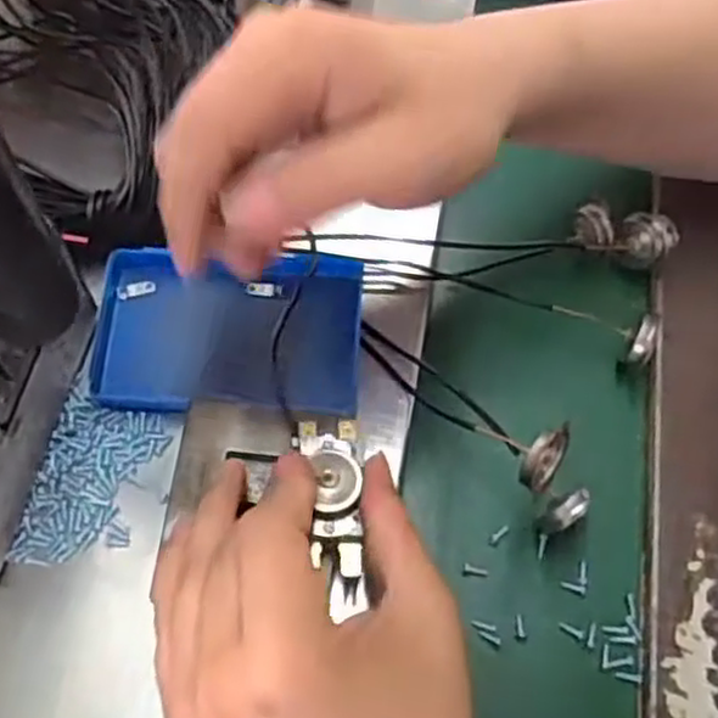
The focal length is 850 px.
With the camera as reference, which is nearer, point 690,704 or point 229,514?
point 229,514

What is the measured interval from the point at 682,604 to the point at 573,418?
0.285 feet

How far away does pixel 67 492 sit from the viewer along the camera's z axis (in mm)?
345

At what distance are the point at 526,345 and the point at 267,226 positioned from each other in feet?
0.64

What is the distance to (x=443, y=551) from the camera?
359 millimetres

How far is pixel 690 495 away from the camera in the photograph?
1.216 feet

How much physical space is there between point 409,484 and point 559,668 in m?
0.09

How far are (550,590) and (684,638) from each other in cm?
5.2

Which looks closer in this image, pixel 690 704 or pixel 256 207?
pixel 256 207

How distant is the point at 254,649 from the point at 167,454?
13.6 centimetres

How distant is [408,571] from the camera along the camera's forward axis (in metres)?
0.28

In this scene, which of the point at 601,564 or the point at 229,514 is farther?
the point at 601,564

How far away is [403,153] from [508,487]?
16.8 cm

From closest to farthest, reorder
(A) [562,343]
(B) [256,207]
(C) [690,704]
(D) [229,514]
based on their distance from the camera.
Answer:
(B) [256,207]
(D) [229,514]
(C) [690,704]
(A) [562,343]

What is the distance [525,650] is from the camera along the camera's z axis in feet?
1.13

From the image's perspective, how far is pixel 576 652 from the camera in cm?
34.4

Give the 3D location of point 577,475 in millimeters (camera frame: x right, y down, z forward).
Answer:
(94, 50, 382)

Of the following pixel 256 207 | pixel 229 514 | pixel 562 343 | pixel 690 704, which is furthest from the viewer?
pixel 562 343

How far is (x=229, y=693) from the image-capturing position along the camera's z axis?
0.782 feet

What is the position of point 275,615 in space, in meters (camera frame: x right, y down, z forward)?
(-0.024, 0.071, 0.236)

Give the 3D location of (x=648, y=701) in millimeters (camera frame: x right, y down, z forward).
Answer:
(107, 129, 335)

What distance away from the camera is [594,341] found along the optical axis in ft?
1.33

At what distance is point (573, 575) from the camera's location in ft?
1.18
